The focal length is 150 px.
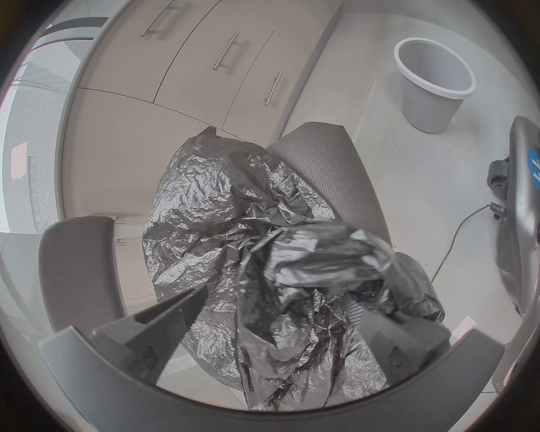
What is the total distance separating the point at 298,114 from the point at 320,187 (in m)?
0.71

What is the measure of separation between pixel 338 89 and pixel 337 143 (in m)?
0.70

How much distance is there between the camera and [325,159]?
11.1 cm

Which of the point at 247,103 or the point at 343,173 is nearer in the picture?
the point at 343,173

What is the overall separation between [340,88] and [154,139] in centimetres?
75.8

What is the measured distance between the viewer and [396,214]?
38.1 cm

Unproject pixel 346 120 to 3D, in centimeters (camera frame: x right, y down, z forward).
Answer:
(31.1, -38.9, 48.5)

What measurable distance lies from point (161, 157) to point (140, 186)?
0.339 ft

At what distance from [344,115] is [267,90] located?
1.077ft

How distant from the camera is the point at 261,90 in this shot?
0.44 m

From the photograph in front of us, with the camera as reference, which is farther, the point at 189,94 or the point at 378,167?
the point at 378,167

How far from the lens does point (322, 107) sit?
0.55m

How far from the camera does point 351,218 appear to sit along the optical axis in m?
0.10

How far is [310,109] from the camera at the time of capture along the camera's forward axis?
0.58 metres

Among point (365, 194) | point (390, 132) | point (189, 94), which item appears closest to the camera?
point (365, 194)

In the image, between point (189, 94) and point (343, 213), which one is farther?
point (189, 94)

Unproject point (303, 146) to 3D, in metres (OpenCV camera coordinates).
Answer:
(0.030, -0.064, 0.124)

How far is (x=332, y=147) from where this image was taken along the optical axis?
0.11 metres

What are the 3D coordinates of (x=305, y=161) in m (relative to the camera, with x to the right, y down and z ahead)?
(0.030, -0.047, 0.118)

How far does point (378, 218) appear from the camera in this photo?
0.10 m

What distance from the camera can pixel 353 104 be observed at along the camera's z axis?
46.1 centimetres

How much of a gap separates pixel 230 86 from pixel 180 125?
20.5 centimetres

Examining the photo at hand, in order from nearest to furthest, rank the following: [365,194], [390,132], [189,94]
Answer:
[365,194], [189,94], [390,132]
